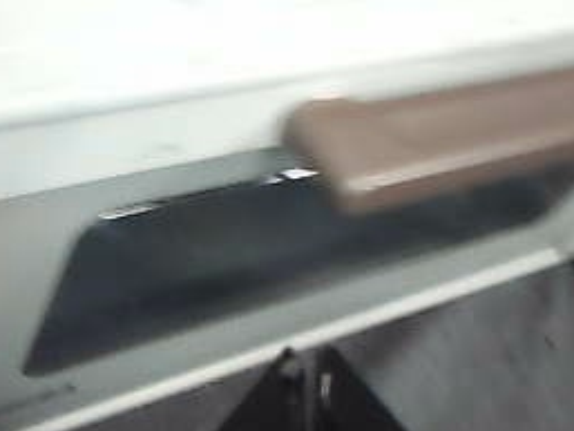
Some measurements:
Measure the spot at (12,108) to the spot at (16,378), straight line. Use centimeters. Roughly is fine.

13

What's the depth to the spot at (525,166) (centimeters)? Roughly is fine.

25

Estimate the extra distance from the camera to the spot at (293,25) compared with the spot at (12,108). Use centimeters. Roughly is fine.

4

Distance between the spot at (262,423) and the spot at (293,25) please
Use centimeters. Roughly is fine.

13

How far off is the spot at (16,378) from whoever took this picture (centimeters)? Roughly is fine.

29

Depth reading at the spot at (503,168) (centimeters)? Roughly is fine.

24

Okay, the spot at (262,423) versus the spot at (117,374): which one's closer to the camera?

spot at (262,423)

